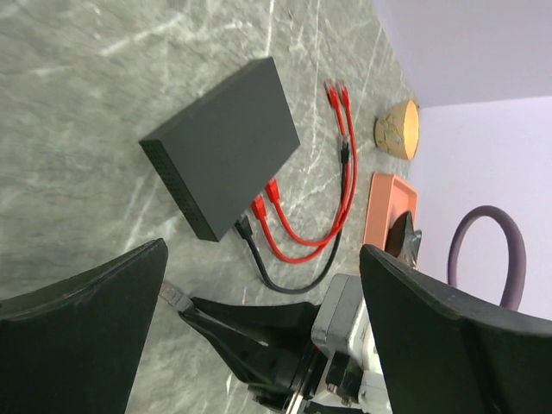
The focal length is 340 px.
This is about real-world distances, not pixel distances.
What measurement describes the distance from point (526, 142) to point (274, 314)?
82.8 cm

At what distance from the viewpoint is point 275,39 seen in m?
0.370

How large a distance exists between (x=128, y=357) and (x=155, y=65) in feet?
0.703

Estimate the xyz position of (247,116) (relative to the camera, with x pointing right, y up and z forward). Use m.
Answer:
(-0.024, 0.083, 0.304)

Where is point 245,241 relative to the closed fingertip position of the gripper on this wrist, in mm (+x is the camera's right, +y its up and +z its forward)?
(-25, -16, 203)

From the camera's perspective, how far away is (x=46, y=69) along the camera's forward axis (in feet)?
0.637

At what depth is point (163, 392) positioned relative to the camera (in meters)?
0.280

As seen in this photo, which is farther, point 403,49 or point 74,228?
point 403,49

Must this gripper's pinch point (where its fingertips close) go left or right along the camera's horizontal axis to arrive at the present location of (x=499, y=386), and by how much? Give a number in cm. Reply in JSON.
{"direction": "right", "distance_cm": 4.6}

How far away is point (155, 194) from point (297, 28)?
27.9cm

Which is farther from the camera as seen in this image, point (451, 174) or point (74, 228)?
point (451, 174)

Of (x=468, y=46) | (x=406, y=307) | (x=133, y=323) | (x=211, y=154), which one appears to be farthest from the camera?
(x=468, y=46)

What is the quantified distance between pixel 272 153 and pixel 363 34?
14.41 inches

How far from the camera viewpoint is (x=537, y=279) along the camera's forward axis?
72.8 centimetres

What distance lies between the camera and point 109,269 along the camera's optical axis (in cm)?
10.6

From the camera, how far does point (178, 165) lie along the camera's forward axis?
24.5 cm

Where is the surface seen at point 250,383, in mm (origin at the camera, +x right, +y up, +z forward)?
(-19, -136, 262)

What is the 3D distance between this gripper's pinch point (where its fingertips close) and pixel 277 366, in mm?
104

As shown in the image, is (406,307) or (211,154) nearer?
(406,307)

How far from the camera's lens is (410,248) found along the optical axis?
707 millimetres

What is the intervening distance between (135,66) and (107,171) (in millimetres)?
78

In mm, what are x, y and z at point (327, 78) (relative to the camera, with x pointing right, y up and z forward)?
(74, 183, 472)

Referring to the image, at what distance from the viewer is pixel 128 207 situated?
0.795ft

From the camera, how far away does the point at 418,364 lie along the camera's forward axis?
0.283 feet

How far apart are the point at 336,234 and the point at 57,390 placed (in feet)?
1.483

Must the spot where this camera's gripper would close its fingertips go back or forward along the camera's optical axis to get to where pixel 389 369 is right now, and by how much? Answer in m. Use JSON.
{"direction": "back", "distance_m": 0.041}

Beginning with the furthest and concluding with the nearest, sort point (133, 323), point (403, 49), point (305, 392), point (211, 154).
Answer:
point (403, 49), point (211, 154), point (305, 392), point (133, 323)
